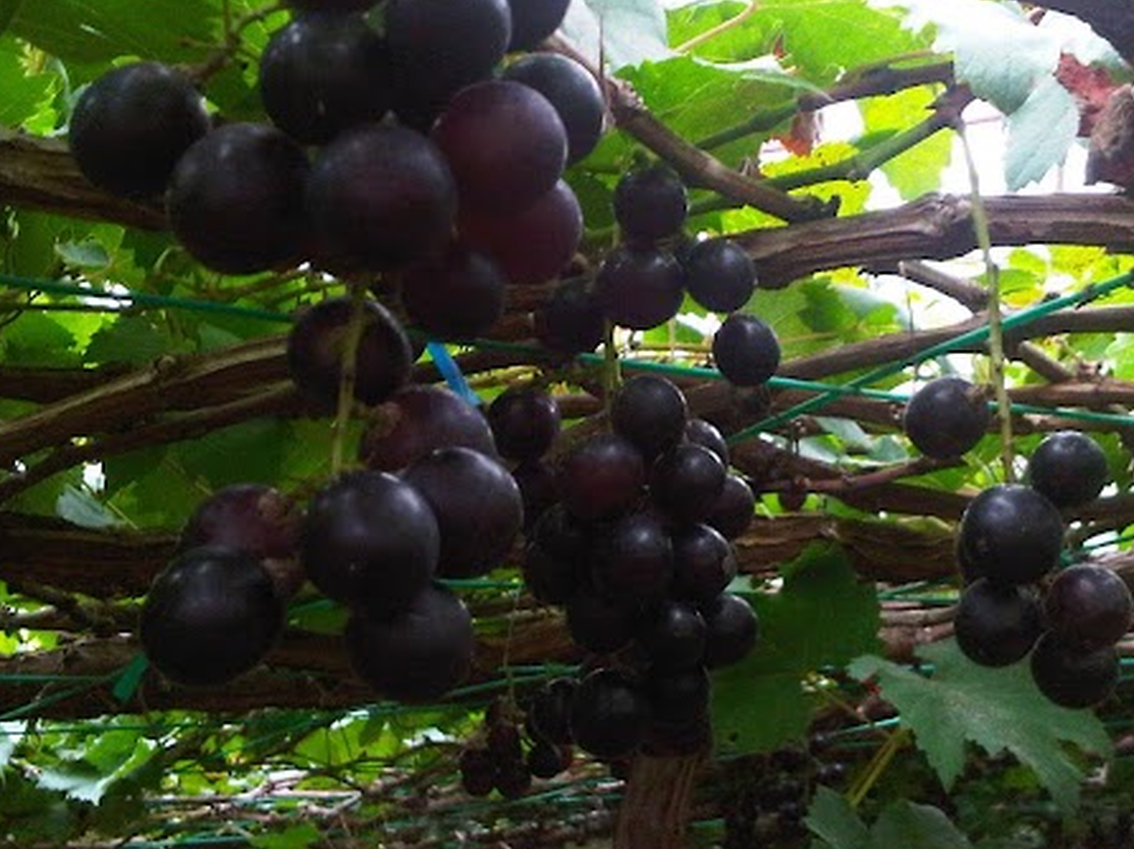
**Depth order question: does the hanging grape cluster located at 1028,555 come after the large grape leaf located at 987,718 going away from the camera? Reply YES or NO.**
NO.

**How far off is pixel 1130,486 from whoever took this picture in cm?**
Approximately 90.4 centimetres.

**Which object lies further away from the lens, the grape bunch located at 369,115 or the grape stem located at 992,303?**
The grape stem is further away.

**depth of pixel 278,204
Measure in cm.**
39.4 centimetres from the camera.

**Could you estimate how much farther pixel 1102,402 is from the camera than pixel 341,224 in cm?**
Just about 36.2 centimetres.

